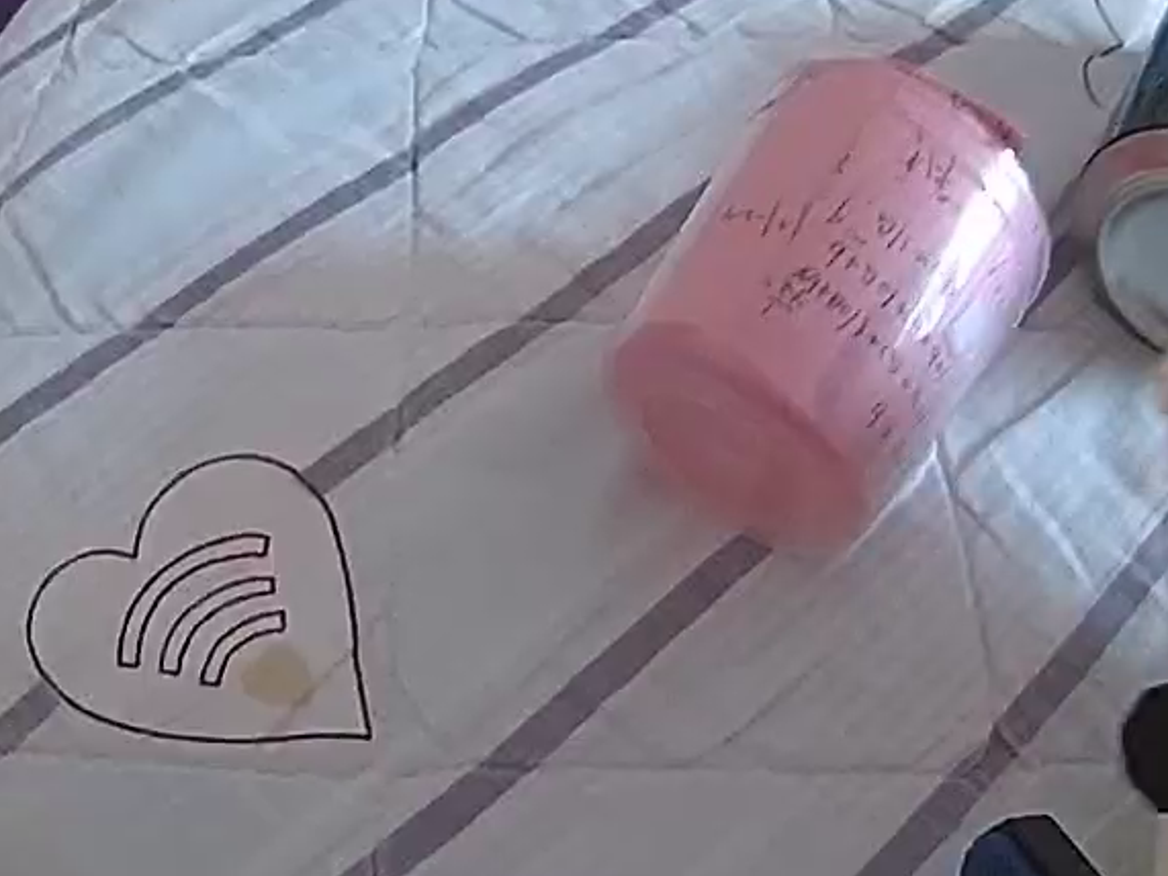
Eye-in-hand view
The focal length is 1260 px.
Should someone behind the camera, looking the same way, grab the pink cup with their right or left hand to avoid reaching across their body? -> Right.
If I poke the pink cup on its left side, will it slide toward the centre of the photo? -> No.
